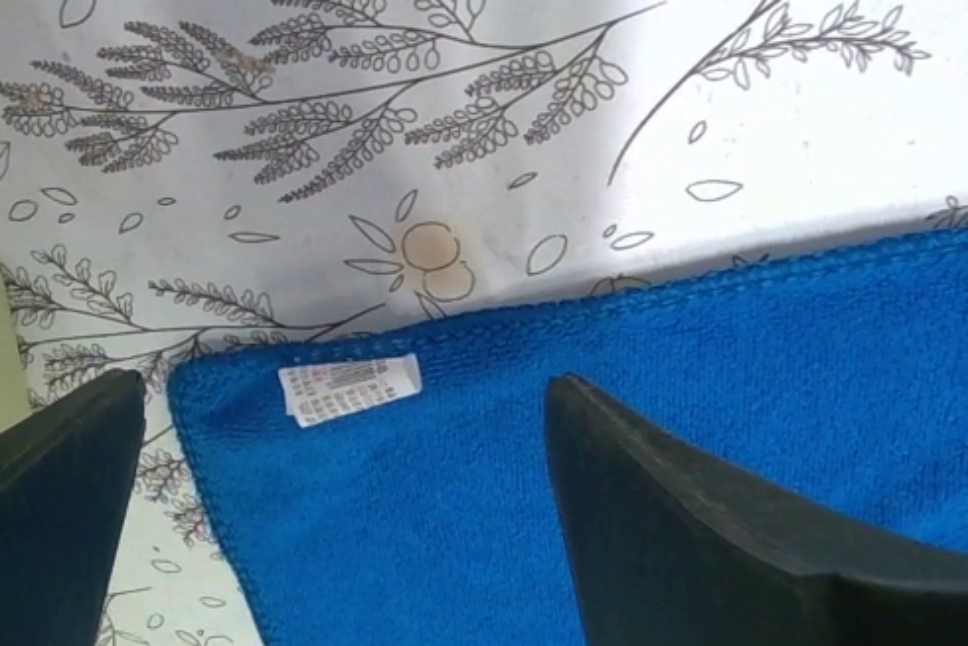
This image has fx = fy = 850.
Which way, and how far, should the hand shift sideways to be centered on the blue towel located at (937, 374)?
About 0.112 m right.
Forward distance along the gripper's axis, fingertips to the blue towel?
0.007 m along the approach axis.
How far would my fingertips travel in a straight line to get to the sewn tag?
roughly 0.026 m
